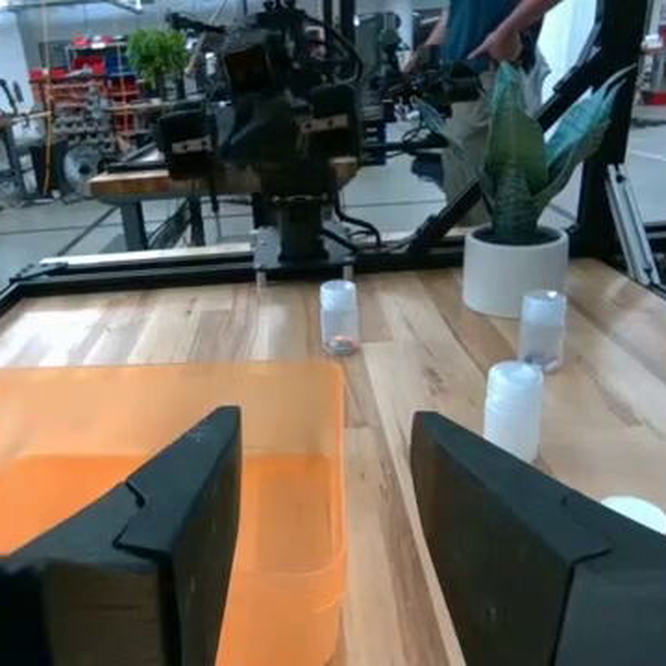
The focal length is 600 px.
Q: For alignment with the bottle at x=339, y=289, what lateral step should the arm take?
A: 4.1 centimetres right
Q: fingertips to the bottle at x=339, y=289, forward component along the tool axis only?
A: 42.9 centimetres
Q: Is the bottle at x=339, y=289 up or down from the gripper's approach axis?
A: down
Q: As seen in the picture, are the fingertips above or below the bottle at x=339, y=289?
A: below
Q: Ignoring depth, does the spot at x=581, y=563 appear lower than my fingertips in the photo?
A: yes
